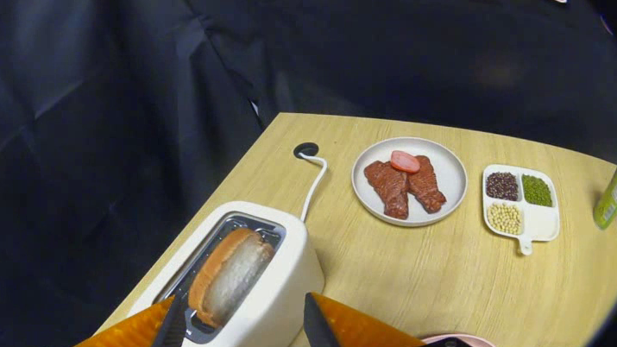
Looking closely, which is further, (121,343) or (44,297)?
(44,297)

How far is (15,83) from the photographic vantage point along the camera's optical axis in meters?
0.368

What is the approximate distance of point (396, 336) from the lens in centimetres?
9.1

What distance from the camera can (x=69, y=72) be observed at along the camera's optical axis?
0.493 meters

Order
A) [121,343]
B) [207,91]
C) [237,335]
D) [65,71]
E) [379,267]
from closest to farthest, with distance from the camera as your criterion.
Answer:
[121,343], [237,335], [379,267], [65,71], [207,91]

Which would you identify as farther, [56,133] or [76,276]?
[76,276]

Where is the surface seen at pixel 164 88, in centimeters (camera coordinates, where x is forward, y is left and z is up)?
(75.9, 43.1, 31.2)

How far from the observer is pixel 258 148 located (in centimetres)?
67.1

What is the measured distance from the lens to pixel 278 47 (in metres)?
0.787

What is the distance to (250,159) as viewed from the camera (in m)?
0.644

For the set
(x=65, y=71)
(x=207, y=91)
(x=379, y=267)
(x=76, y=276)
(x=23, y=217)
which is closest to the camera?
(x=379, y=267)

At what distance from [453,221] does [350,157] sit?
0.826ft

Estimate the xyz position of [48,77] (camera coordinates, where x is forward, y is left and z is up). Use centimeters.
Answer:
(44.7, 62.7, 30.0)

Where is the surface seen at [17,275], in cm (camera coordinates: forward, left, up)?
(39.7, 75.0, -31.9)

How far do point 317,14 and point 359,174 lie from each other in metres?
0.479

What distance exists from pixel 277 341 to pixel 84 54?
2.766 ft

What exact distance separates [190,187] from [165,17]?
0.660 metres

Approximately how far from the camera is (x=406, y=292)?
33.9 centimetres

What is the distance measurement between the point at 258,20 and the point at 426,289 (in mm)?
854

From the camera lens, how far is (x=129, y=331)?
7.9cm

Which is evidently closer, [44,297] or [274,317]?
[274,317]

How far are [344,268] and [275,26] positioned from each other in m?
0.738

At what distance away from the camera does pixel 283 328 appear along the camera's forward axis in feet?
0.831
